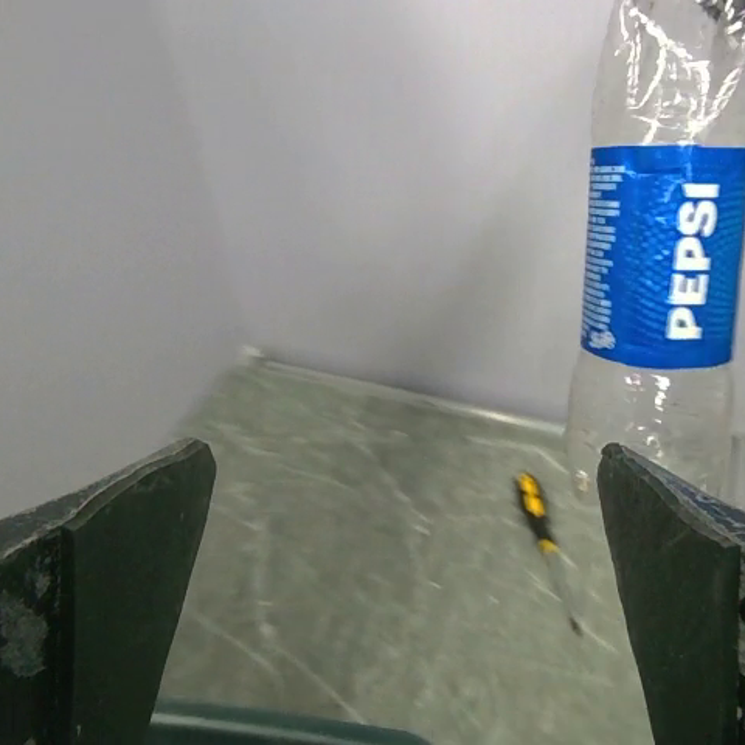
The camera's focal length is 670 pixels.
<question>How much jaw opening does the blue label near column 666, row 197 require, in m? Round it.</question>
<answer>roughly 0.05 m</answer>
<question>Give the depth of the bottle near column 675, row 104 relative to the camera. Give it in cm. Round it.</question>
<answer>roughly 23 cm</answer>
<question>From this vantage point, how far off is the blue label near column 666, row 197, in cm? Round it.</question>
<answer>roughly 23 cm</answer>
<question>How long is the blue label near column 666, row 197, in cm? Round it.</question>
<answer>roughly 8 cm</answer>
